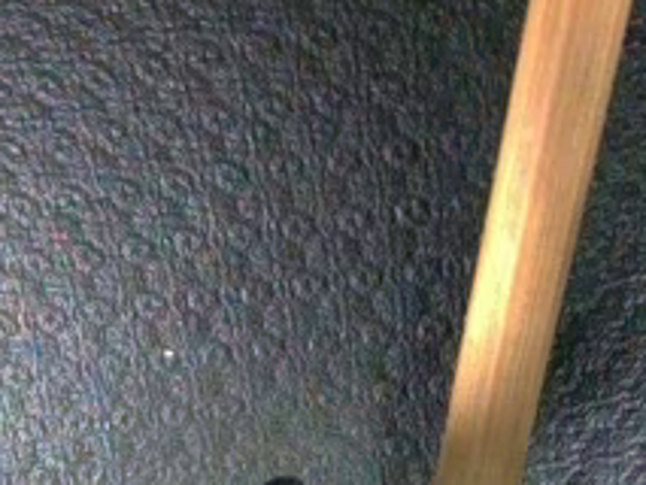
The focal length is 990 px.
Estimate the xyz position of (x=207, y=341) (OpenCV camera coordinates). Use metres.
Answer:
(-0.013, 0.011, 0.119)

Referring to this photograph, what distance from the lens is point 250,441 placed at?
0.121m

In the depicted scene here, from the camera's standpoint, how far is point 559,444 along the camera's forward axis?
11.0 centimetres

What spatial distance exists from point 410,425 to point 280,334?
0.018 metres

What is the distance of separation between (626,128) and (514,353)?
0.101ft

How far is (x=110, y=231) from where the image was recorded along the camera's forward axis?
12.0cm

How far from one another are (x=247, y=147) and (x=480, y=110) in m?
0.027

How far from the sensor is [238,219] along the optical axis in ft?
0.377

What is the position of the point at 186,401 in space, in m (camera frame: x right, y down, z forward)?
(-0.016, 0.019, 0.122)

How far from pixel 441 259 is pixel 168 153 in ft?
0.111

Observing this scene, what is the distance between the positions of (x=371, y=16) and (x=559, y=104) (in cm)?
3.5

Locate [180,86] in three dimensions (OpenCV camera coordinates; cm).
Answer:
(-1.6, -1.8, 11.3)

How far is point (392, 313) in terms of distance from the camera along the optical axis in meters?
0.112

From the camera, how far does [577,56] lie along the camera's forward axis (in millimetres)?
73

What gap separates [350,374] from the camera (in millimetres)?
115

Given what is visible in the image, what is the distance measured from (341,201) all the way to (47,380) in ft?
0.146

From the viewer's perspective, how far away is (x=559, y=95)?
75mm

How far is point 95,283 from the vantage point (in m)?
0.122
